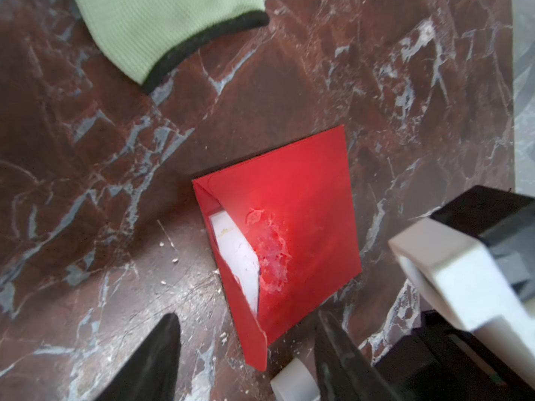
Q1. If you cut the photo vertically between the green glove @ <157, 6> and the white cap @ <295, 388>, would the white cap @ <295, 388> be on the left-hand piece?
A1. no

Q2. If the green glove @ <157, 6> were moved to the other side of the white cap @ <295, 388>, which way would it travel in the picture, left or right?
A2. right

